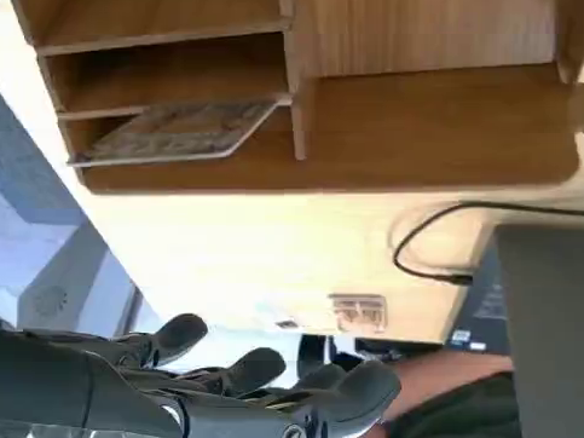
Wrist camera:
Measured from the camera, the point at column 59, row 215 is 1.852 m away.
Measured from the camera, the closer of the card seen at column 179, row 130 and the tray seen at column 433, row 124 is the card.
Depth-wise, of the point at column 136, row 168 and the point at column 188, row 255, the nearer is the point at column 136, row 168.
The camera is separated from the point at column 183, row 215 by 0.471 m.
The actual distance between the card seen at column 179, row 130 and the tray seen at column 433, row 124 is close to 0.097 m.
The depth at the point at column 96, row 299 is 1.290 m.
The point at column 188, row 255 and the point at column 59, row 215 are 1.514 m apart.
The z-distance from the camera to the point at column 425, row 62 is 0.220 m.
